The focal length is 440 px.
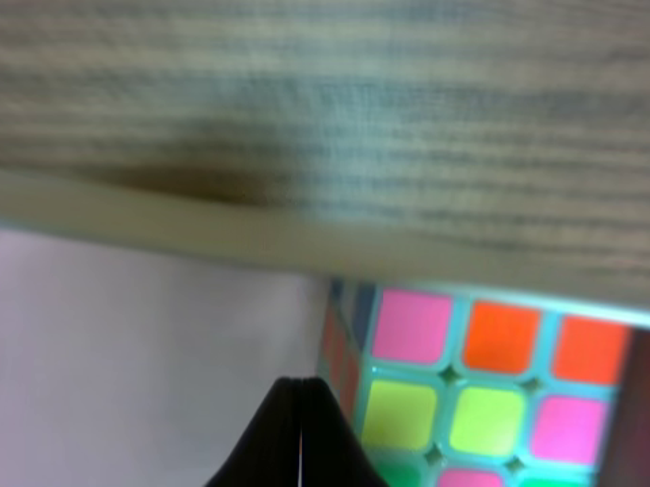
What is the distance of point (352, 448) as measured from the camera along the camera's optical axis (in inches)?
2.51

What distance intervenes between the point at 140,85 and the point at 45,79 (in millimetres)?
29

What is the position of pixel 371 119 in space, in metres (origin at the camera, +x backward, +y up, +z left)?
(-0.142, 0.040, -0.015)

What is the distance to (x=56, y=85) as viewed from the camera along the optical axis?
0.129m

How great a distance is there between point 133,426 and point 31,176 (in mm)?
89

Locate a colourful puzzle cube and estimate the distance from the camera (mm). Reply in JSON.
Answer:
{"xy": [478, 392], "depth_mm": 94}

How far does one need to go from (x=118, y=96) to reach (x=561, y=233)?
152 mm

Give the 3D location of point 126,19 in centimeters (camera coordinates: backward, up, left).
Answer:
(-12.9, 6.9, 6.1)

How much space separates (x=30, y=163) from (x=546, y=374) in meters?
0.152

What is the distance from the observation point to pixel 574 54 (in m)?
0.148

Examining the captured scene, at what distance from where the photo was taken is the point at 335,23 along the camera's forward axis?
0.137 m

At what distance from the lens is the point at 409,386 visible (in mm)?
92

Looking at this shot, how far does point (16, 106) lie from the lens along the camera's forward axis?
12.8 centimetres

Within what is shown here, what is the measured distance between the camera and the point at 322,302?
0.147 metres

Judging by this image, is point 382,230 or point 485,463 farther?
point 382,230

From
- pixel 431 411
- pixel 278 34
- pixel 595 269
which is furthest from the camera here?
pixel 595 269

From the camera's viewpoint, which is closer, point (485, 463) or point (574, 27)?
point (485, 463)

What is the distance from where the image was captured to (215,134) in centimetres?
13.7

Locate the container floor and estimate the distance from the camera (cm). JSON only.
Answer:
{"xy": [67, 352], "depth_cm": 13.8}
